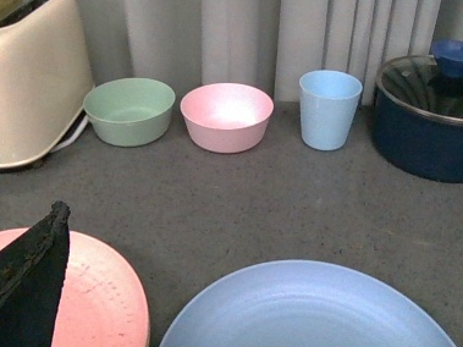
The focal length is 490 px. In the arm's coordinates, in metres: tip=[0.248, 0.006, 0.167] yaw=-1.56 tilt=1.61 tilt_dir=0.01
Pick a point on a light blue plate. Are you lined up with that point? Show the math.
Light blue plate: at (312, 337)
Spot straight below the gripper: below the picture
Gap right in the picture ≈ 0.052 m
Gap up in the picture ≈ 0.180 m
Picture right, in the arm's axes = (cos(yaw), sin(yaw)) = (cos(-1.56), sin(-1.56)) = (0.011, -1.000)
Picture up, in the arm's axes = (-sin(yaw), cos(yaw)) = (1.000, 0.011)
Move = gap right * picture right + gap up * picture up = 0.052 * (0.011, -1.000) + 0.180 * (1.000, 0.011) = (0.181, -0.050) m
Goal = tip + move = (0.248, 0.006) + (0.181, -0.050) = (0.429, -0.044) m
Distance to move = sqrt(0.181^2 + (-0.050)^2) = 0.188 m
Lined up (within 0.02 m)? 0.188 >= 0.02, so no
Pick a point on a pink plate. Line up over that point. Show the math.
Pink plate: at (98, 308)
Spot straight below the gripper: below the picture
Gap right in the picture ≈ -0.121 m
Gap up in the picture ≈ 0.200 m
Picture right, in the arm's axes = (cos(yaw), sin(yaw)) = (cos(-1.56), sin(-1.56)) = (0.011, -1.000)
Picture up, in the arm's axes = (-sin(yaw), cos(yaw)) = (1.000, 0.011)
Move = gap right * picture right + gap up * picture up = -0.121 * (0.011, -1.000) + 0.200 * (1.000, 0.011) = (0.199, 0.123) m
Goal = tip + move = (0.248, 0.006) + (0.199, 0.123) = (0.447, 0.129) m
Distance to move = sqrt(0.199^2 + 0.123^2) = 0.234 m
Already lined up (within 0.02 m)? 0.234 >= 0.02, so no
